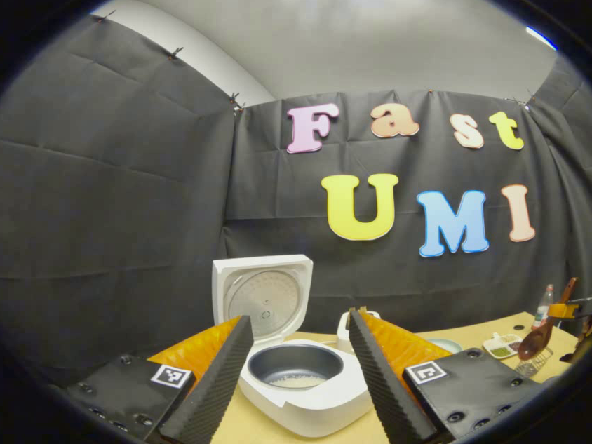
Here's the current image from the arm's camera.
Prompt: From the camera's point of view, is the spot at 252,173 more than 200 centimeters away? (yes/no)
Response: No

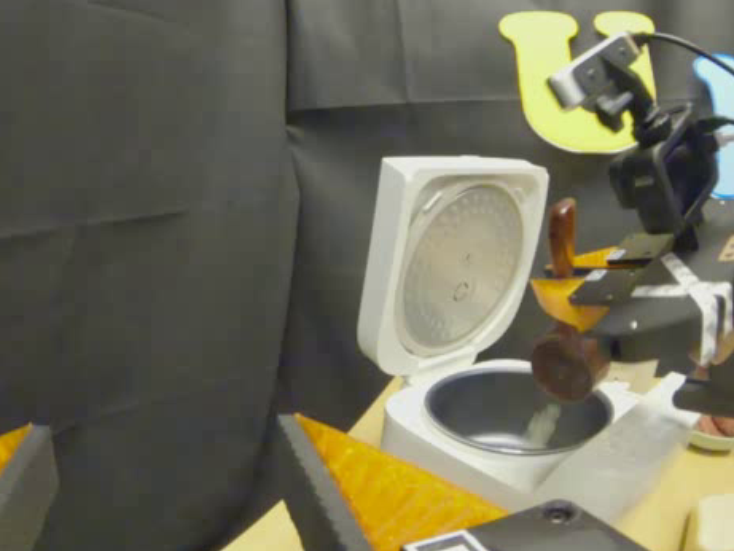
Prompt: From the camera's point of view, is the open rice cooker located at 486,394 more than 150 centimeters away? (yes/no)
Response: No

